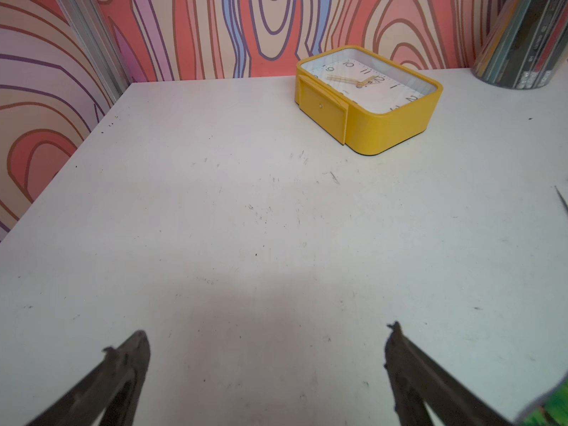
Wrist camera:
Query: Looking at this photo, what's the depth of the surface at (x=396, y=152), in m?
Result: 0.256 m.
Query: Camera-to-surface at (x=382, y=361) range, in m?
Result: 0.147 m.
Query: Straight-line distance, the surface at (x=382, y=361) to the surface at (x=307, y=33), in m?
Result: 0.400 m.
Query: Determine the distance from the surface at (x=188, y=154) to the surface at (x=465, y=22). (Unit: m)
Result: 0.416 m.
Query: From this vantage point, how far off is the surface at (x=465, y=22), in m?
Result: 0.351 m.
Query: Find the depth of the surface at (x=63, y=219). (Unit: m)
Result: 0.209 m.
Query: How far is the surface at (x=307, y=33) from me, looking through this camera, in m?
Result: 0.361 m.
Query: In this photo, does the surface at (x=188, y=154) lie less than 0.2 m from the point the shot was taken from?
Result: No.
